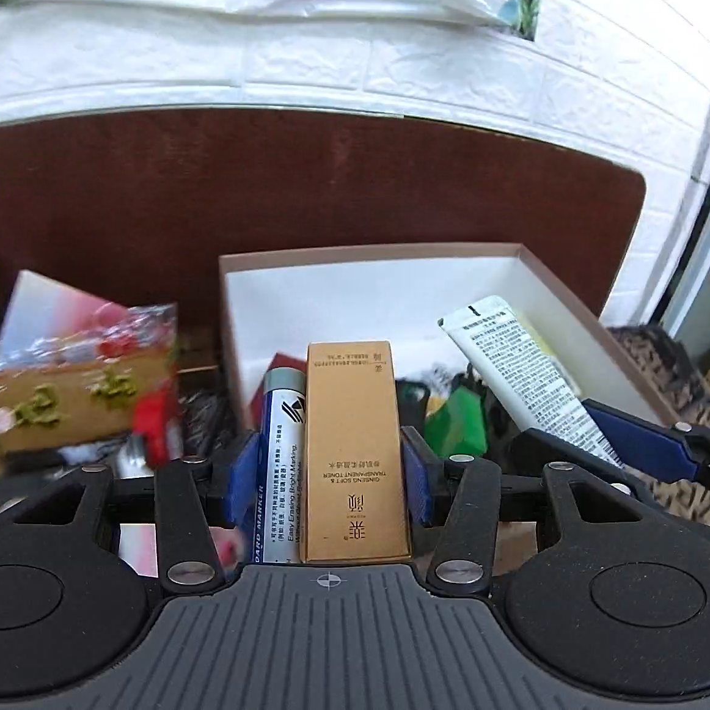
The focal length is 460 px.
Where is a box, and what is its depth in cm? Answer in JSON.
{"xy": [352, 498], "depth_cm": 12.0}
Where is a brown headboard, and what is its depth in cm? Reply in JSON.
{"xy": [124, 206], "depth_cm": 32.3}
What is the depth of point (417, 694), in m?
0.038
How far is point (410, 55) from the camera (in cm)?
34.1
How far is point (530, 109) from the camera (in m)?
0.405
